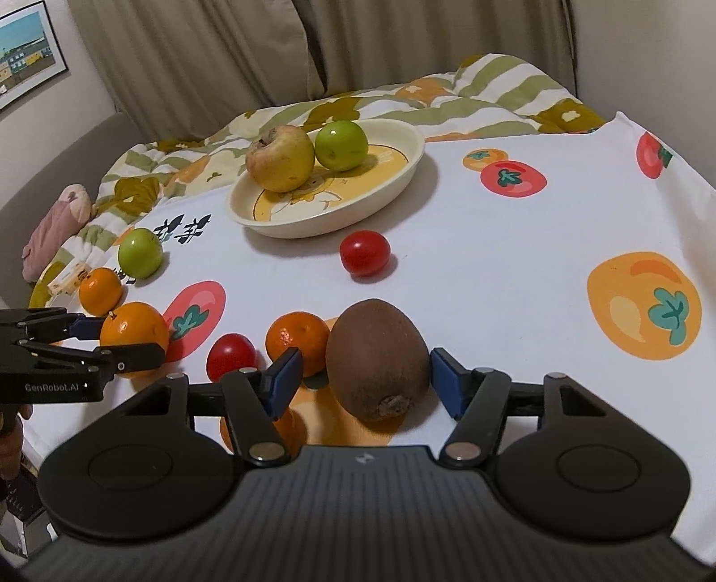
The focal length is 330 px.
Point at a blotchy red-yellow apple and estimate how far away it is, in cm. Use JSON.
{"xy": [282, 158], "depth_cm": 29.6}
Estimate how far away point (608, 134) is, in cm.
26.8
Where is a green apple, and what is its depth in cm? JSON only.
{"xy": [341, 142], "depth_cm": 30.5}
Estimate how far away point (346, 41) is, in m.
1.099
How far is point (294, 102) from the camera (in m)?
1.233
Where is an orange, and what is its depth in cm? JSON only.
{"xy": [100, 292], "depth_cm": 28.1}
